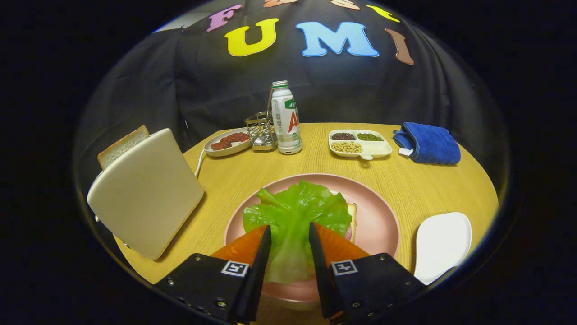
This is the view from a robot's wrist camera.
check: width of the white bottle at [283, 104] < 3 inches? yep
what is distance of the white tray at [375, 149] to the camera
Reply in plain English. 12.5 inches or so.
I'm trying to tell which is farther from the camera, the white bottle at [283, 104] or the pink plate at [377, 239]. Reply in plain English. The white bottle is further away.
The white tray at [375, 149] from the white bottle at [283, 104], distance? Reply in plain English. Somewhere around 9.8 inches.
